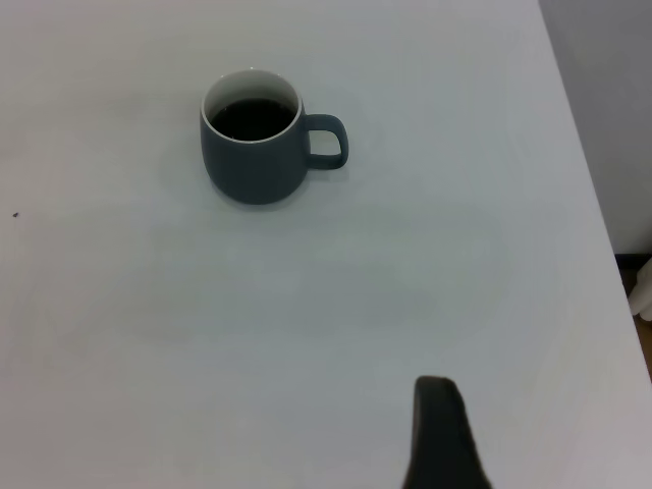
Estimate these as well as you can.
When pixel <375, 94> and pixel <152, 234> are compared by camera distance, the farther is pixel <375, 94>.
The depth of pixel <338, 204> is 56.3 cm.
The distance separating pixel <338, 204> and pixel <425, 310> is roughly 12.5 cm.
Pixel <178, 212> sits 54.7 cm from the camera.
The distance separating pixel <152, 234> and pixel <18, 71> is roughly 23.4 cm.
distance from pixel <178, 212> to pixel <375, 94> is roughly 23.5 cm
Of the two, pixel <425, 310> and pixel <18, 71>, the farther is pixel <18, 71>.
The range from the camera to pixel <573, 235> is 56.2 cm.
